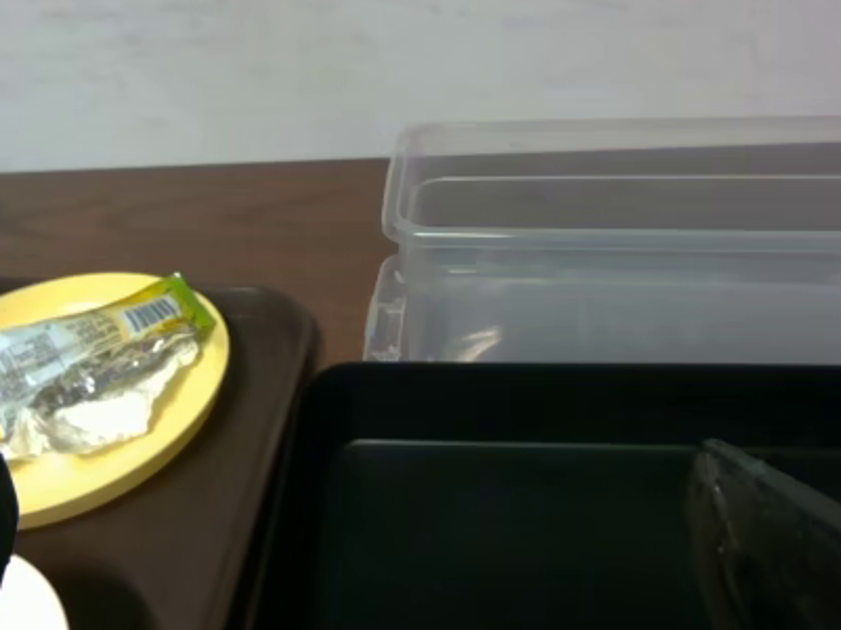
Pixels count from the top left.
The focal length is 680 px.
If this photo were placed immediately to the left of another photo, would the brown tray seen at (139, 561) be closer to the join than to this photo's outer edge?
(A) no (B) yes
(A)
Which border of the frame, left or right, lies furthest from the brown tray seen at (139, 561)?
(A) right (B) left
(A)
